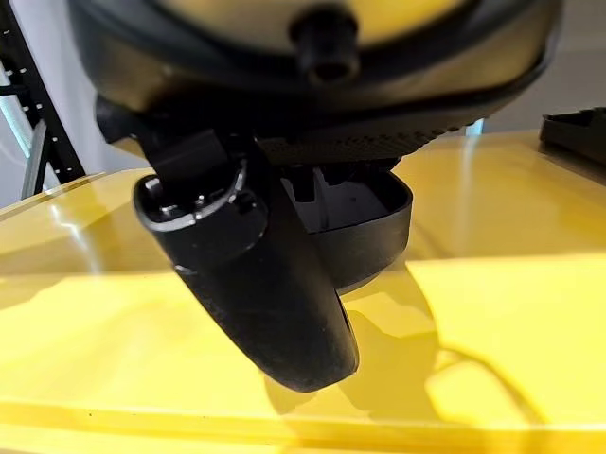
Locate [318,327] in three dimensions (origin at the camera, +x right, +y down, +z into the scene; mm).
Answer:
(4, 25, 78)

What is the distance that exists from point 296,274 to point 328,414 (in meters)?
0.064

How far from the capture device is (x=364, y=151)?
0.074m

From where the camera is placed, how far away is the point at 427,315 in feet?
0.444

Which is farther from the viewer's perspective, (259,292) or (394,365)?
(394,365)

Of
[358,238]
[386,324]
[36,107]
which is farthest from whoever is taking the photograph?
[36,107]

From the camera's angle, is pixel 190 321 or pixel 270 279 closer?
pixel 270 279

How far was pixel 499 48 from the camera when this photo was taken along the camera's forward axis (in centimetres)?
4.7

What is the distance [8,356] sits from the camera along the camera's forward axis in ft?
0.507

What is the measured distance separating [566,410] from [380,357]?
0.060 meters

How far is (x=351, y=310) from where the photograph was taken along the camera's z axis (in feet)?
0.478

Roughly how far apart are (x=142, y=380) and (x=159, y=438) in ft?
0.098

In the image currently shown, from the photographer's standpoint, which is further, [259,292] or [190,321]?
[190,321]

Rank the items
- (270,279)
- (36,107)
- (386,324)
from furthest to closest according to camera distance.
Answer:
(36,107)
(386,324)
(270,279)

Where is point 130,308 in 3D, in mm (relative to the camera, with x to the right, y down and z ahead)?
(-107, 45, 178)

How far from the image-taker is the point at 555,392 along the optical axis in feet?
0.314

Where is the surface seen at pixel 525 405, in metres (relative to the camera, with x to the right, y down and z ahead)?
(0.073, 0.056, 0.094)

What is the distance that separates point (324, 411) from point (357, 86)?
0.341 ft

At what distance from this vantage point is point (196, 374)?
0.127 m

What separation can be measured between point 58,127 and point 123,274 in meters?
0.582

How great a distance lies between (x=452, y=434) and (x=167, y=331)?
137mm

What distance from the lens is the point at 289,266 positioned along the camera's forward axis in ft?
0.223

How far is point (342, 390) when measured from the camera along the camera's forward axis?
0.360 feet
